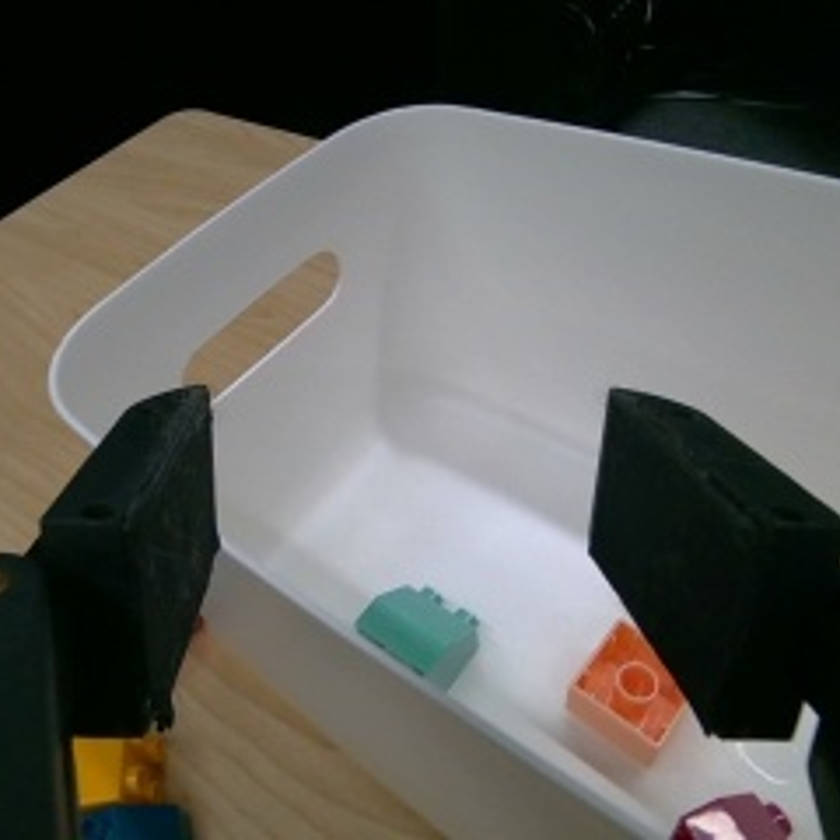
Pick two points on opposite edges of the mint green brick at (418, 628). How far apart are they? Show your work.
Actual span ≈ 4.2 cm
Edge pixels: (373, 599), (470, 661)
Span in the image = √((470 − 373)² + (661 − 599)²) = 115 px
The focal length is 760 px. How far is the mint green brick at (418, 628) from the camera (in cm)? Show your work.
Depth = focal length × actual span ÷ span in the image = 760 × 4.2 ÷ 115 = 27.8 cm
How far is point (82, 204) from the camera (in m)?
0.580
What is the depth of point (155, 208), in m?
0.558
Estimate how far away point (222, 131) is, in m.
0.626
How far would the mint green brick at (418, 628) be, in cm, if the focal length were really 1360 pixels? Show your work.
Depth = focal length × actual span ÷ span in the image = 1360 × 4.2 ÷ 115 = 49.7 cm
